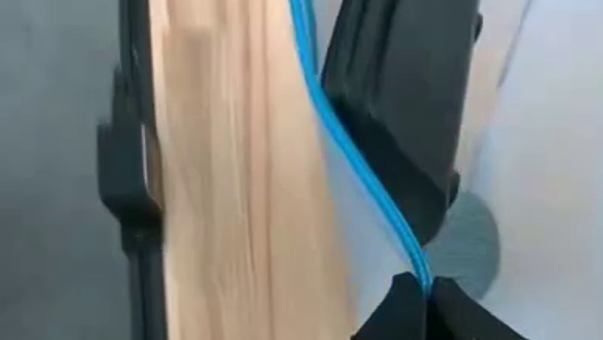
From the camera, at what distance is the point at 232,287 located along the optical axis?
324 mm

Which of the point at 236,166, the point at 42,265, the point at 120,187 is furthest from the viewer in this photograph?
the point at 42,265

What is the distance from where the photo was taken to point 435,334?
0.082m

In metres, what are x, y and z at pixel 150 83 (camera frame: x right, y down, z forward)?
(-0.101, -0.058, 0.370)

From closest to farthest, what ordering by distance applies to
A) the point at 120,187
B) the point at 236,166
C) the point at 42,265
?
1. the point at 120,187
2. the point at 236,166
3. the point at 42,265

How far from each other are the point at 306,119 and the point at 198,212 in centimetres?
10.0

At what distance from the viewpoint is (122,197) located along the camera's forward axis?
0.287m

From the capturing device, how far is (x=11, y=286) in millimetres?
965

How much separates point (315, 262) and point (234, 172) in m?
0.082

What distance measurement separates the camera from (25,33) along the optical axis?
1.149 metres

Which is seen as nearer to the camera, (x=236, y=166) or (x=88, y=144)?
(x=236, y=166)

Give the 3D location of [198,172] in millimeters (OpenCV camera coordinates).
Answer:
(-67, 2, 349)

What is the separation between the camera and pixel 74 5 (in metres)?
1.183

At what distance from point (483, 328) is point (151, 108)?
12.68 inches

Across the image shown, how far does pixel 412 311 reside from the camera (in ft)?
0.270

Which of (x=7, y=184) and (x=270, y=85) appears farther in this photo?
(x=7, y=184)

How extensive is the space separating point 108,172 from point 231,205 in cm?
8.2

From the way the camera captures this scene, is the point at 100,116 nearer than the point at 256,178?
No

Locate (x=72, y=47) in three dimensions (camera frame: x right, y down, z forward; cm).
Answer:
(-46.8, -25.1, 114.6)

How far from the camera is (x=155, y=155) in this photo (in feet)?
1.079

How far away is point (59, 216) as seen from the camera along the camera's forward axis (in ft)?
3.329

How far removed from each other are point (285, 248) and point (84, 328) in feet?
2.460

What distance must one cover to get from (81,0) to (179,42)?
93.1 cm
